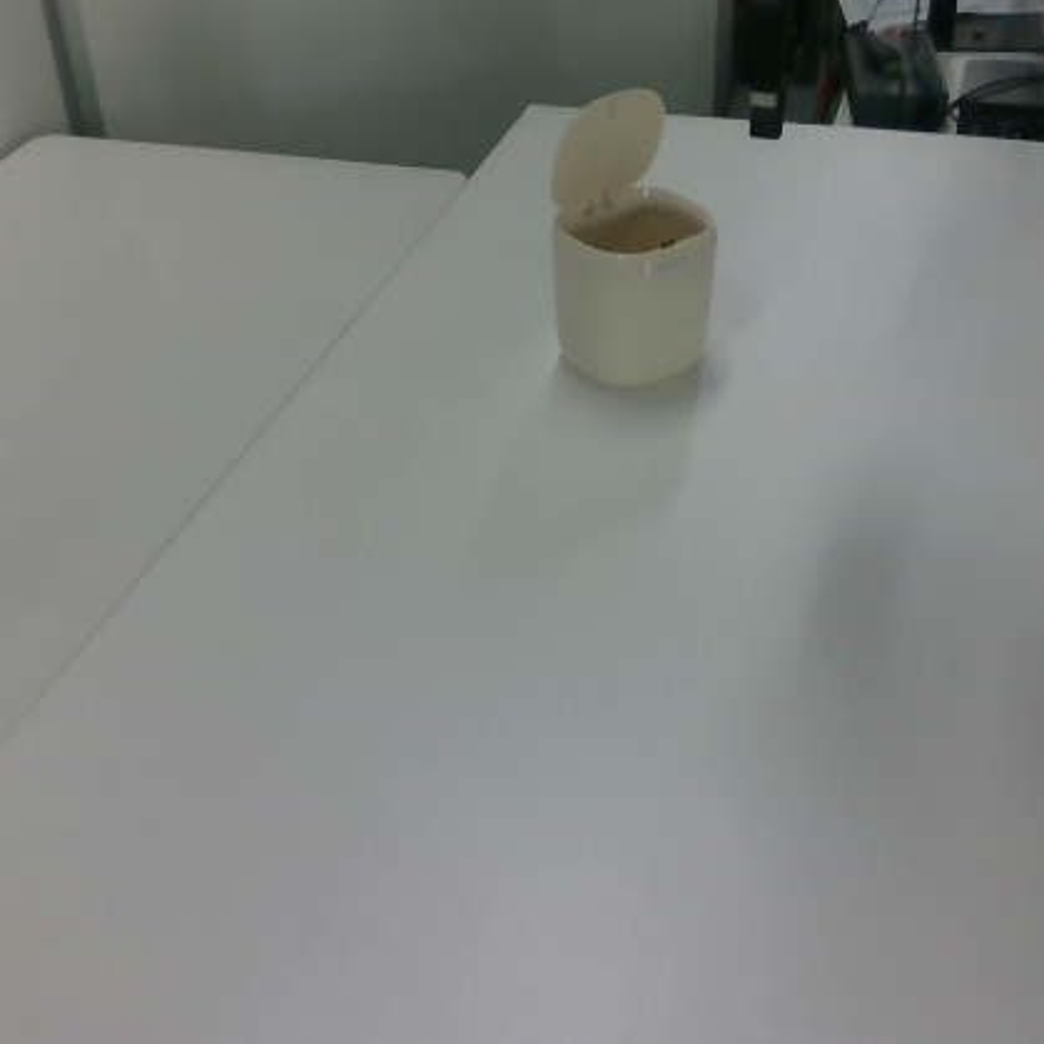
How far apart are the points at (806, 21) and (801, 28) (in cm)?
0.6
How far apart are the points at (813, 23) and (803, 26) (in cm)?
8.3
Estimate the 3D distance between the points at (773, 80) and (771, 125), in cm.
4.3
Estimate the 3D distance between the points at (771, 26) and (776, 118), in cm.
7.3
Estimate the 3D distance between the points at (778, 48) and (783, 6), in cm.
2.6
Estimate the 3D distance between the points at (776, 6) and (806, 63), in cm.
13.9
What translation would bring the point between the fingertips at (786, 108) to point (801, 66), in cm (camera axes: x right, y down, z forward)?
1.6, -3.6, 2.1
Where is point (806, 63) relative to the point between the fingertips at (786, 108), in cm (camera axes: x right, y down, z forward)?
1.9, -3.7, 1.9
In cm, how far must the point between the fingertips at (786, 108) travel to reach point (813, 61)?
4.7
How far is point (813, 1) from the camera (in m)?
0.992
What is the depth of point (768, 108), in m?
1.012
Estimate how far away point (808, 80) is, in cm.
109.4
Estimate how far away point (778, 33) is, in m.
0.965
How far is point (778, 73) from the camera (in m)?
0.977
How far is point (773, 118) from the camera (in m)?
1.015
